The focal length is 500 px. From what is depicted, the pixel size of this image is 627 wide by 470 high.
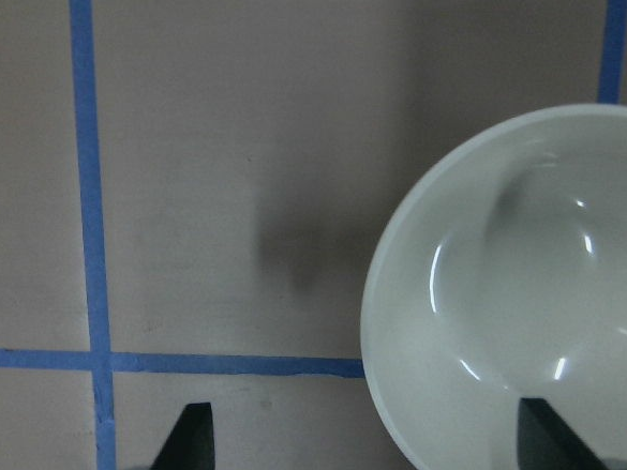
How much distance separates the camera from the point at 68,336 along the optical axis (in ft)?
0.893

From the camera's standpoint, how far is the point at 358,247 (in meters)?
0.255

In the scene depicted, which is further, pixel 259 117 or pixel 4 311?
pixel 4 311

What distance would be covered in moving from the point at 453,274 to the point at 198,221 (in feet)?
0.427

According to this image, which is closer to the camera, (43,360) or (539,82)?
(539,82)

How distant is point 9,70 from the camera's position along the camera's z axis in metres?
0.243

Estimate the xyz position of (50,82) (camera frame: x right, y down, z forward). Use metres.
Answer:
(-0.126, -0.073, 0.244)

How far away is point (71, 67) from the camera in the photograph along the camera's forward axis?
0.793 ft

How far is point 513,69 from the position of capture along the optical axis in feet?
0.766

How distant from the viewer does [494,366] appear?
251 millimetres

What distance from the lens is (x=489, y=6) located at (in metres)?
0.228

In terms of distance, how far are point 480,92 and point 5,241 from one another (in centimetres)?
25.0

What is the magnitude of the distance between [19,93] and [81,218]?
66 millimetres

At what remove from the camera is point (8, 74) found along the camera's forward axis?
0.799ft

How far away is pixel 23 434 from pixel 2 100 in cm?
18.2

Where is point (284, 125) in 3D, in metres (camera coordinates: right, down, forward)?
(-0.014, -0.053, 0.244)

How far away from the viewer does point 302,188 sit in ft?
0.820

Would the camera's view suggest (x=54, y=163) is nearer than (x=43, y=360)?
Yes

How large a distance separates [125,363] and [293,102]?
0.165 meters

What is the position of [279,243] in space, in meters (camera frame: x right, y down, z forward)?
(-0.017, 0.004, 0.257)

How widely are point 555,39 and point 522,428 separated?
0.182m
